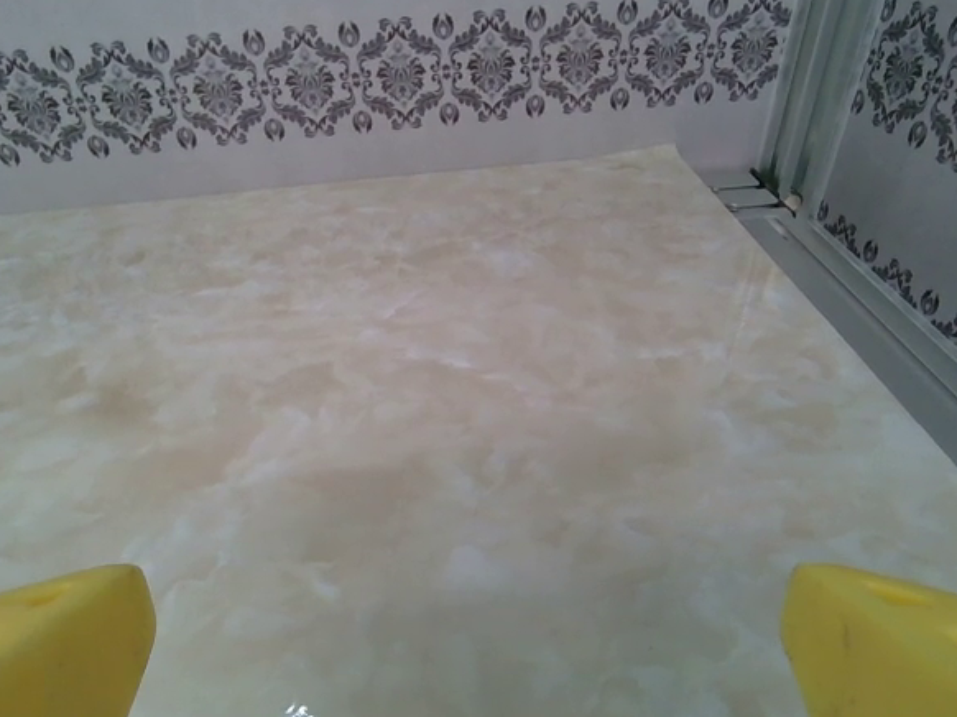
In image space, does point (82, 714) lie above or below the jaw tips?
Below.
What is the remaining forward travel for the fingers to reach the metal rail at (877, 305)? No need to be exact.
10 in.
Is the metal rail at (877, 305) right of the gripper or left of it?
Right.
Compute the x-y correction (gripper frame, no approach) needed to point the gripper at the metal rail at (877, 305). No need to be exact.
9 in right and 2 in down.
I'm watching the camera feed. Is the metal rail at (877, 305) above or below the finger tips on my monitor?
Above.
